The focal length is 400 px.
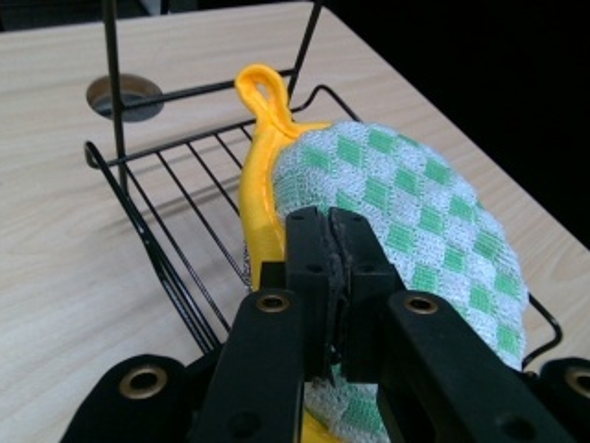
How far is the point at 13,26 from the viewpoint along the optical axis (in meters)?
1.12

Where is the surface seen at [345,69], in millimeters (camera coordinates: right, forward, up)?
(46, 365, 139)

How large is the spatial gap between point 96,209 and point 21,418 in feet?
0.34

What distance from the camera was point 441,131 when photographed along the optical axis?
13.91 inches

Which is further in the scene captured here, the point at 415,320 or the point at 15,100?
the point at 15,100

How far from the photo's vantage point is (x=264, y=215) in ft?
0.40

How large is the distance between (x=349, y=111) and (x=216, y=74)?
0.13m

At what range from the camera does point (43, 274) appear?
0.620 feet

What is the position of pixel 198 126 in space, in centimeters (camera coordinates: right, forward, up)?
(-6.6, 27.3, 6.5)

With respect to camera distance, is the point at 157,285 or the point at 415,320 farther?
the point at 157,285

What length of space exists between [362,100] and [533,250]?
0.590 ft

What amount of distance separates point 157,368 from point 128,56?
29.2 cm

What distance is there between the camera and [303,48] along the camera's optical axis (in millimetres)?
235

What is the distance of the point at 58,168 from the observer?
223 mm

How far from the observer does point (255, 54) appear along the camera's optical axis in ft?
1.11

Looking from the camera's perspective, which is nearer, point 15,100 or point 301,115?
point 15,100

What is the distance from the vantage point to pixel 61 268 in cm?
19.3
